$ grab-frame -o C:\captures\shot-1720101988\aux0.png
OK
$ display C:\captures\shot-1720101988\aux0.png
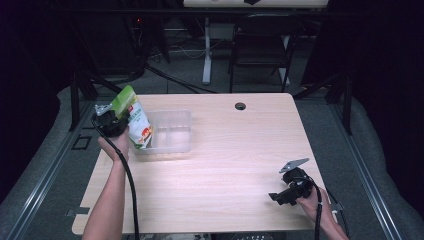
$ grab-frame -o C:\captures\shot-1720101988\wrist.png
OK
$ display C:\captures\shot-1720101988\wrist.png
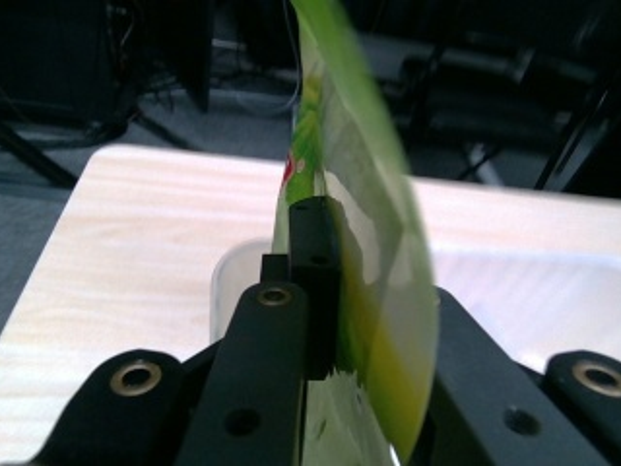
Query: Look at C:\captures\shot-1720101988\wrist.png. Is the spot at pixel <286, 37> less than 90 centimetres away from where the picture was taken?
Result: No.
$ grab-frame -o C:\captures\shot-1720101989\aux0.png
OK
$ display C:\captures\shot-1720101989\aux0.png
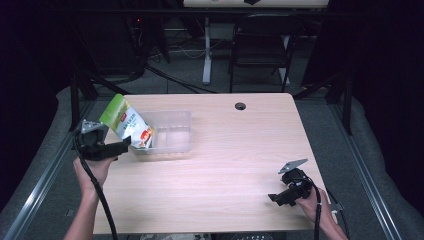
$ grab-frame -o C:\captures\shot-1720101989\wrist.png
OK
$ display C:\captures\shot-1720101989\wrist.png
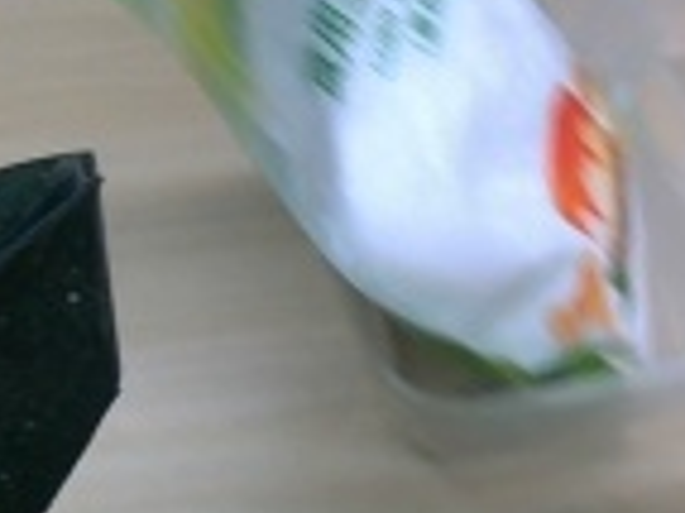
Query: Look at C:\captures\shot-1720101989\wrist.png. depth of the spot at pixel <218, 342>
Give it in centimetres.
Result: 30.3 centimetres from the camera.
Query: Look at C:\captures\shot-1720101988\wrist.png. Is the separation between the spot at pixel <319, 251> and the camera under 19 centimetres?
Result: Yes.
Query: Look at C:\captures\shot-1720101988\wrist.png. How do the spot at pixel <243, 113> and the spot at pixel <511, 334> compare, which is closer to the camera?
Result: The spot at pixel <511, 334> is the nearer one.
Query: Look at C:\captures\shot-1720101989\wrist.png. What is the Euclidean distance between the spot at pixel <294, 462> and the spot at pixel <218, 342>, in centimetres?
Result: About 4.3 centimetres apart.
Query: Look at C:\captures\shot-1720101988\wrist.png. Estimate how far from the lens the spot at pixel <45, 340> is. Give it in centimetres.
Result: Depth: 23.0 centimetres.
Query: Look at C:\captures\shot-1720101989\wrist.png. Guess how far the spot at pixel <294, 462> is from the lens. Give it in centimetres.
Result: That's 28.1 centimetres.
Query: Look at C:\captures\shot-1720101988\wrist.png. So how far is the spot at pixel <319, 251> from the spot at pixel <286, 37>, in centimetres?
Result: About 184.0 centimetres apart.
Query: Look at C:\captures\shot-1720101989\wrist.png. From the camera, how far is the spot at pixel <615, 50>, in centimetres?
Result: It's roughly 31.0 centimetres from the lens.
